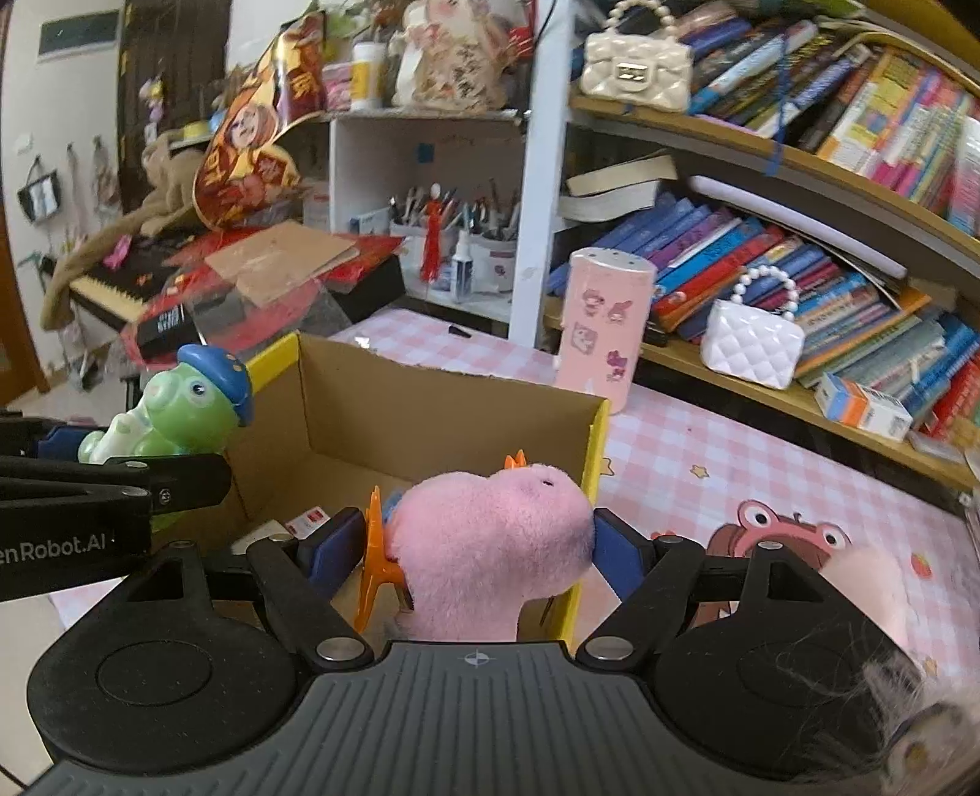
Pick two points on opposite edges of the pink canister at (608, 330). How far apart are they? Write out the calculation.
Actual size ≈ 8.4 cm
Edge pixels: (560, 323), (643, 336)
Size in the image = sqrt((643 - 560)^2 + (336 - 323)^2) = 84 px
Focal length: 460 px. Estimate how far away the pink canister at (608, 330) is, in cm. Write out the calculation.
Depth = focal length * actual size / size in the image = 460 * 8.4 / 84 = 46.0 cm
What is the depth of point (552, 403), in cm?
28.9
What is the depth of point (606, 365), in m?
0.44
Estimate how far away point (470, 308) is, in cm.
69.9
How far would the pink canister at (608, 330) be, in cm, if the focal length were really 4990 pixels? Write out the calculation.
Depth = focal length * actual size / size in the image = 4990 * 8.4 / 84 = 499.0 cm
